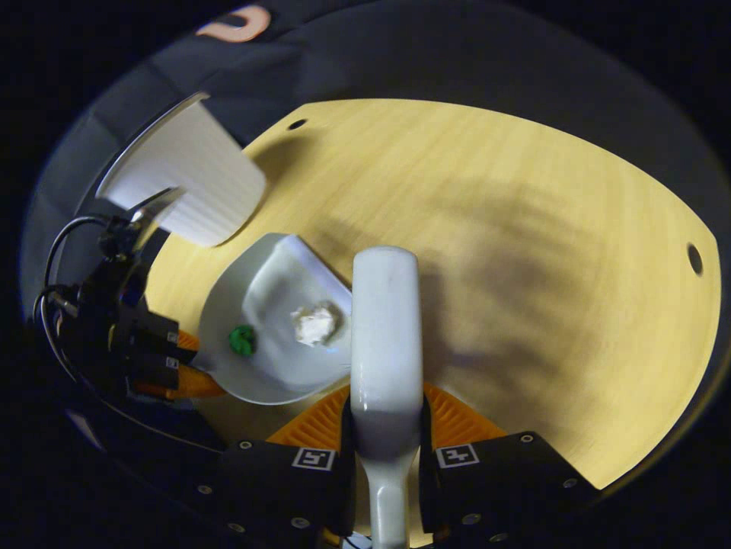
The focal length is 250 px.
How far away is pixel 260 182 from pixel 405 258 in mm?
362

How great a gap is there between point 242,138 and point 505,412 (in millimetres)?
863

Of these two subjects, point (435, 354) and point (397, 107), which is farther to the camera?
point (397, 107)

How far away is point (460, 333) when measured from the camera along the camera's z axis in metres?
0.212

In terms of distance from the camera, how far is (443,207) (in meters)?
0.271

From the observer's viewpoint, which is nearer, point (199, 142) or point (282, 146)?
point (199, 142)

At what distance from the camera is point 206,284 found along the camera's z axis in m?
0.363

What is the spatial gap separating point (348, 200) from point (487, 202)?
182mm

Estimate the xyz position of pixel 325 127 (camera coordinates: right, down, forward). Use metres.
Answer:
(-0.091, -0.361, 0.438)

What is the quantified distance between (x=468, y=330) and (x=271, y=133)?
682 mm

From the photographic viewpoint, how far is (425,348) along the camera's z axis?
0.712 ft

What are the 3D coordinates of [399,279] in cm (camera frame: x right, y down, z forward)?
(1.7, 0.3, 12.4)

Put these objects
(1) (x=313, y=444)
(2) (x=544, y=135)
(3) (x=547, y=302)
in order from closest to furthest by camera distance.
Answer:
(1) (x=313, y=444)
(3) (x=547, y=302)
(2) (x=544, y=135)

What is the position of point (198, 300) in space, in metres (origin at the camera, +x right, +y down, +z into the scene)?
(-0.300, 0.049, 0.362)

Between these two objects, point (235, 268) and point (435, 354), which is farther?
point (235, 268)

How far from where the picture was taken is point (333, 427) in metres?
0.088

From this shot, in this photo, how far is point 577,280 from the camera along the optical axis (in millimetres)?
187

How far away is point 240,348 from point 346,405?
21.4 cm

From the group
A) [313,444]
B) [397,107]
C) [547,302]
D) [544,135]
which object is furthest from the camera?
[397,107]

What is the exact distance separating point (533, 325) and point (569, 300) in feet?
0.178

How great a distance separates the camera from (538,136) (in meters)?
0.267

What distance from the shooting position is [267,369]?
0.254 m

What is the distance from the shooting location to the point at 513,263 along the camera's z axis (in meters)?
0.219
